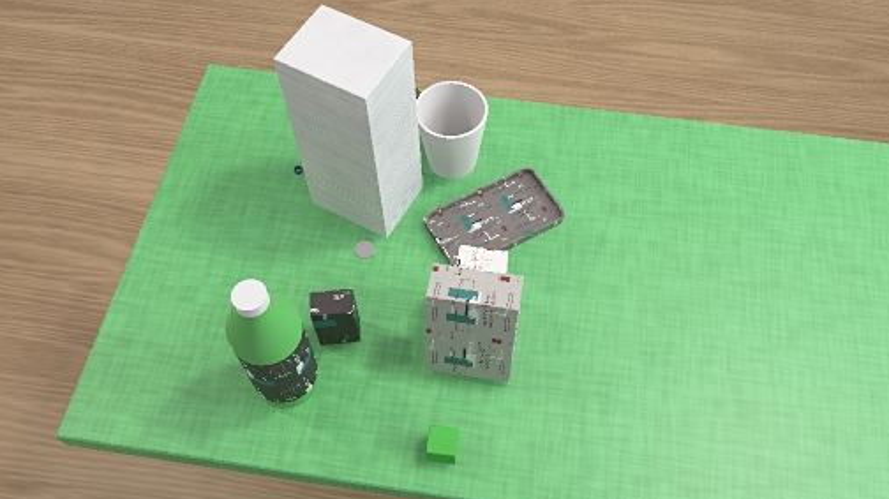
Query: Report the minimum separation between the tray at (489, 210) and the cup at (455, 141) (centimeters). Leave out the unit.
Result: 2.9
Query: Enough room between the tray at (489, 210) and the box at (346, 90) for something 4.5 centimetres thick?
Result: no
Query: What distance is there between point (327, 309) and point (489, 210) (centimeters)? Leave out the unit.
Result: 24.0
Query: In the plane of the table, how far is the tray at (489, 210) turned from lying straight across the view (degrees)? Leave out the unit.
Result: 29
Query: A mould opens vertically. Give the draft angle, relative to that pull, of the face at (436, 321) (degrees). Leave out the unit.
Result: 13
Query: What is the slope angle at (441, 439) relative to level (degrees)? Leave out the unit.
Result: 0
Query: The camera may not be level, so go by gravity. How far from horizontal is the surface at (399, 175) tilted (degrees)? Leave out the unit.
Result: 90
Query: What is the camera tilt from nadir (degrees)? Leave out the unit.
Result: 31
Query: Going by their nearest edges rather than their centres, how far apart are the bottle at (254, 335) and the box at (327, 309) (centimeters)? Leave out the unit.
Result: 1.4
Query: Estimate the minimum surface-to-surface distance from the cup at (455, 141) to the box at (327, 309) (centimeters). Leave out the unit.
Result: 19.4
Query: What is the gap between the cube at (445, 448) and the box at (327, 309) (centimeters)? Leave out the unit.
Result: 12.5
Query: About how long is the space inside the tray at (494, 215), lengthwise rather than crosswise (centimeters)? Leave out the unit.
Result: 14.0
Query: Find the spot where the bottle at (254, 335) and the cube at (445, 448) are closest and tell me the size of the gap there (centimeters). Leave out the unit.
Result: 12.7
